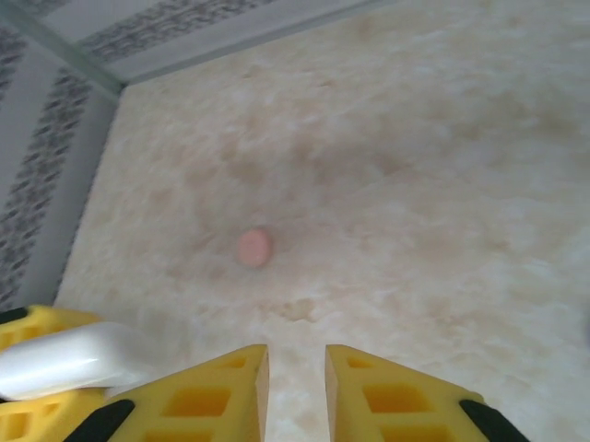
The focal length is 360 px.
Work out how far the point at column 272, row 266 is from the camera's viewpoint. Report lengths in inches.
18.0 inches
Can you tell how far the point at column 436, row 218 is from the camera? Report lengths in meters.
0.376 meters
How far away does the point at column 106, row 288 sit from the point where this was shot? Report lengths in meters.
0.605 meters
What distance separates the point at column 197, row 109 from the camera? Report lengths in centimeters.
63.6 centimeters
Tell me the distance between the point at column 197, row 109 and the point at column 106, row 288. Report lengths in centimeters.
34.5 centimeters
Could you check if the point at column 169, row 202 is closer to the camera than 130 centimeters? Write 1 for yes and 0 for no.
1
